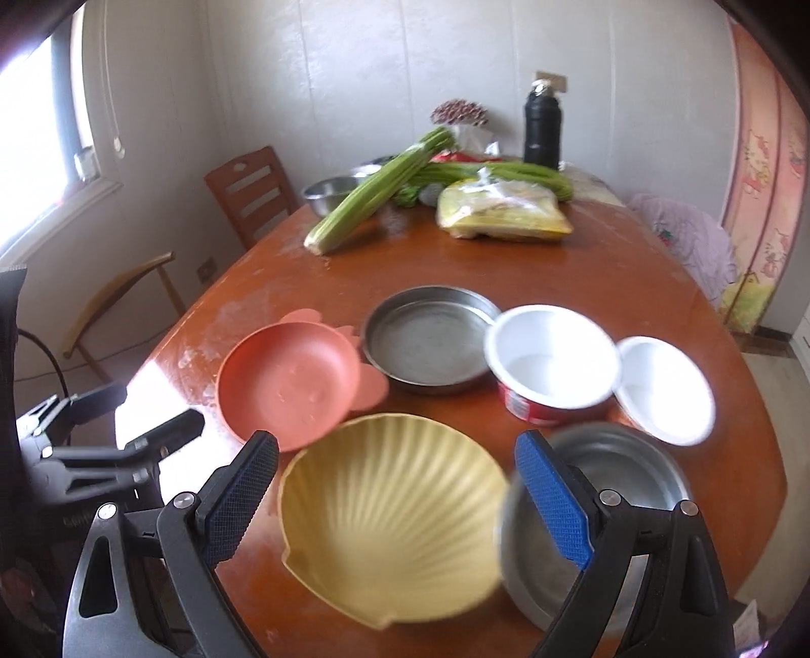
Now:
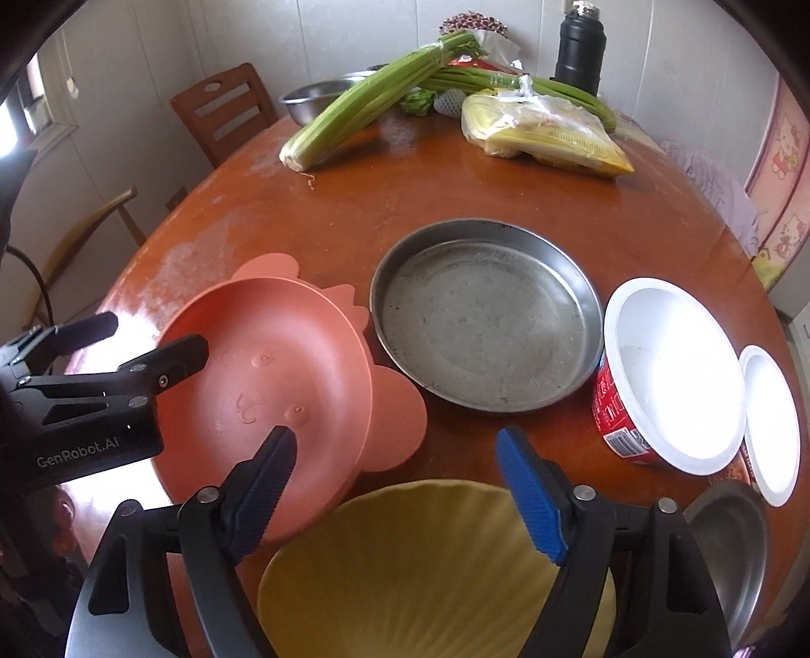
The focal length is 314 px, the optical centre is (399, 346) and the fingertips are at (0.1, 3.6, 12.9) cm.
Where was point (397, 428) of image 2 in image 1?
[370, 392]
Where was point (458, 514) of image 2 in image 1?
[404, 433]
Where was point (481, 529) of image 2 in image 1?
[418, 444]
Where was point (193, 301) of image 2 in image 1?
[249, 336]
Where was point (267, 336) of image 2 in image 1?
[300, 355]
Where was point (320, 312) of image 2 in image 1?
[333, 340]
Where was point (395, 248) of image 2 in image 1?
[379, 305]
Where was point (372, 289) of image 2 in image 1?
[363, 327]
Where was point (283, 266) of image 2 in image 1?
[310, 316]
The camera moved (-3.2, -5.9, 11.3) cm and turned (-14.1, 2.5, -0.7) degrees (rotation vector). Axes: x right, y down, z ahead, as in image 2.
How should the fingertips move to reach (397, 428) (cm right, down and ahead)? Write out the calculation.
Same point in image 1: (370, 392)
Lens distortion: small
Corrected for the turn = (370, 392) rotated by (14.1, -2.5, 0.7) degrees = (356, 314)
Shift in y = 314 - 428 = -114 px
Pixels from centre = 314 - 346 = -32 px
Depth = (focal length * move down - pixels from centre * move ahead) / shift = (314 * (-5.9) - (-32) * 11.3) / (-114) = (-1852.6 - (-361.6)) / (-114) = -1491 / (-114) = 13.1 cm
Right of the camera = (x - centre x) * depth / focal length = (397 - 399) * 13.1 / 314 = -0.1 cm
Down from the camera = (y - centre y) * depth / focal length = (428 - 346) * 13.1 / 314 = 3.4 cm
Offset = (right, down, depth) - fingertips = (-0.1, 3.4, 13.1) - (0.1, 3.6, 12.9) = (-0.2, -0.2, 0.2) cm
Is that point where the fingertips would close? yes
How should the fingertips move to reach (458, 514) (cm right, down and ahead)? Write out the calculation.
Same point in image 1: (404, 433)
Lens distortion: too large to triangulate
Depth by eye: about 11.2 cm
Right of the camera: about 2.4 cm
Down from the camera: about 6.8 cm
Offset = (right, down, depth) - fingertips = (2.4, 6.8, 11.2) - (0.1, 3.6, 12.9) = (2.3, 3.2, -1.7) cm
Is that point where the fingertips would close? no
